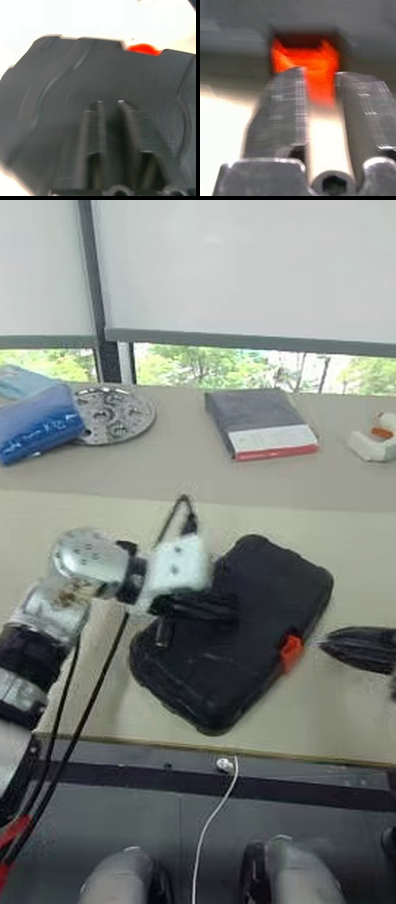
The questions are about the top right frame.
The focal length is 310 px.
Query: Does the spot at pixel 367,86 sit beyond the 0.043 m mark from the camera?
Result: Yes
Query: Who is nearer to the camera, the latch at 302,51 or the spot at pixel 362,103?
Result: spot at pixel 362,103
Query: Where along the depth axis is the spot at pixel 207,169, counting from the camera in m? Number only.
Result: 0.181
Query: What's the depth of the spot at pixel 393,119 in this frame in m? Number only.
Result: 0.074
